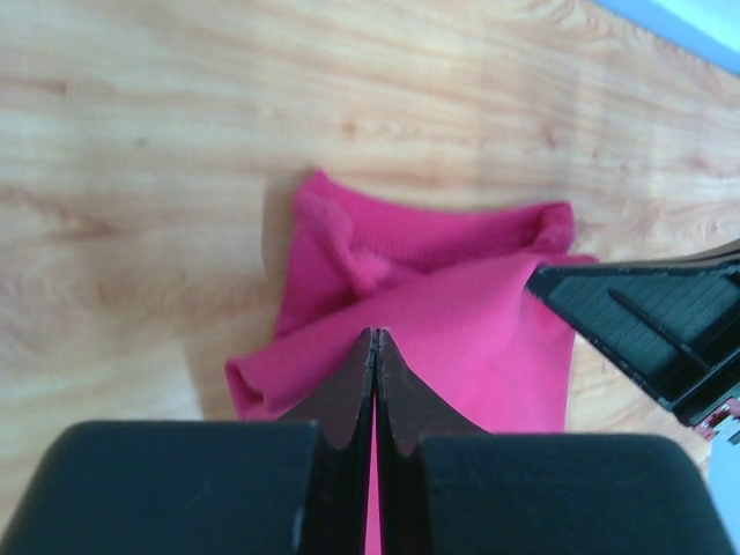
Of the point at column 180, row 26 and the point at column 367, row 139, the one nearer the lens is the point at column 180, row 26.
Looking at the point at column 569, row 56 and the point at column 124, row 267, the one further back is the point at column 569, row 56.
Measured from the camera, the point at column 567, row 231 is 256 millimetres away.
The depth at the point at column 613, row 113 is 322 millimetres.
The straight-line distance between the point at column 180, row 26 and the point at column 569, row 56 is 235 millimetres.
The distance between the lens and the point at column 569, row 145 is 294 millimetres.
The actual distance between the point at column 569, row 145 and the point at column 567, row 231 is close to 74 millimetres.
